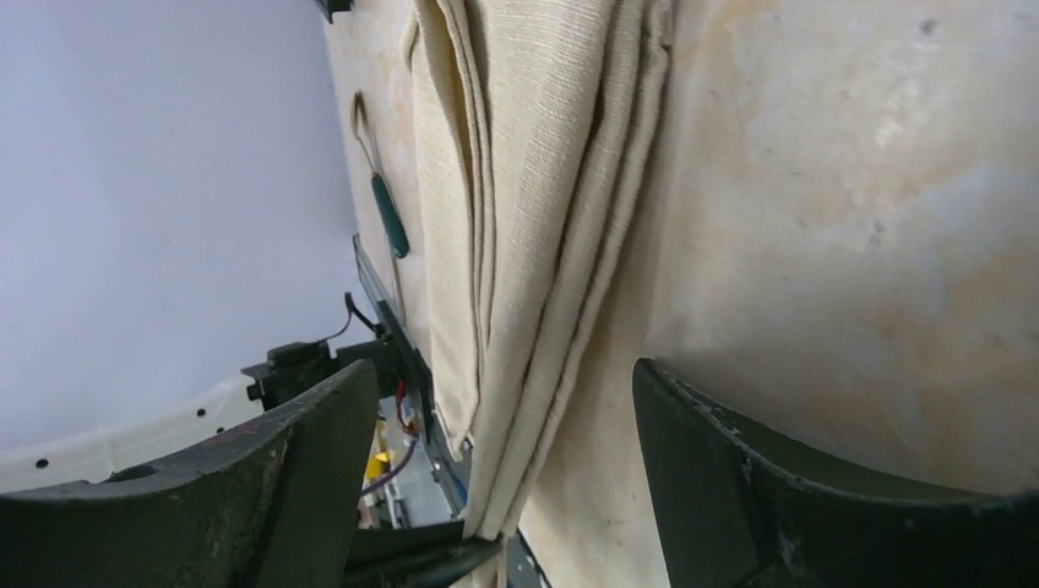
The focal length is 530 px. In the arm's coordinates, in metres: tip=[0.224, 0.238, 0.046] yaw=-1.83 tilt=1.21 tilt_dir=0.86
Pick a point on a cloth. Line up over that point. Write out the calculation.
Cloth: at (539, 72)
Going straight down, the gripper lands at: (585, 352)
Gap right in the picture: about -0.017 m
Gap up in the picture: about 0.076 m
Picture right, in the arm's axes = (cos(yaw), sin(yaw)) = (cos(-1.83), sin(-1.83)) = (-0.256, -0.967)
Picture up, in the arm's axes = (-sin(yaw), cos(yaw)) = (0.967, -0.256)
Move = gap right * picture right + gap up * picture up = -0.017 * (-0.256, -0.967) + 0.076 * (0.967, -0.256) = (0.078, -0.003) m
Goal = tip + move = (0.224, 0.238) + (0.078, -0.003) = (0.302, 0.235) m
Length of the move = sqrt(0.078^2 + (-0.003)^2) = 0.078 m
Lined up already (within 0.02 m)? 0.078 >= 0.02, so no
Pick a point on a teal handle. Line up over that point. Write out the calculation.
Teal handle: at (391, 219)
Going straight down, the gripper lands at: (585, 352)
Gap right in the picture: about -0.313 m
Gap up in the picture: about -0.050 m, after correcting for the viewing angle (in raw pixels, the point is above the landing spot)
Picture right, in the arm's axes = (cos(yaw), sin(yaw)) = (cos(-1.83), sin(-1.83)) = (-0.256, -0.967)
Picture up, in the arm's axes = (-sin(yaw), cos(yaw)) = (0.967, -0.256)
Move = gap right * picture right + gap up * picture up = -0.313 * (-0.256, -0.967) + (-0.050) * (0.967, -0.256) = (0.032, 0.315) m
Goal = tip + move = (0.224, 0.238) + (0.032, 0.315) = (0.256, 0.553) m
Length of the move = sqrt(0.032^2 + 0.315^2) = 0.317 m
Lined up already (within 0.02 m)? 0.317 >= 0.02, so no
